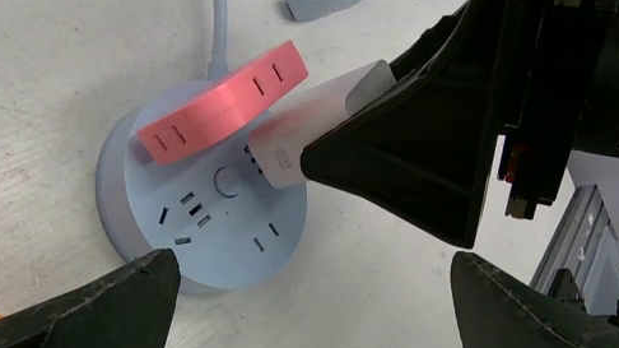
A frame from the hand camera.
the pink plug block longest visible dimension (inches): 3
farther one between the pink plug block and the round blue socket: round blue socket
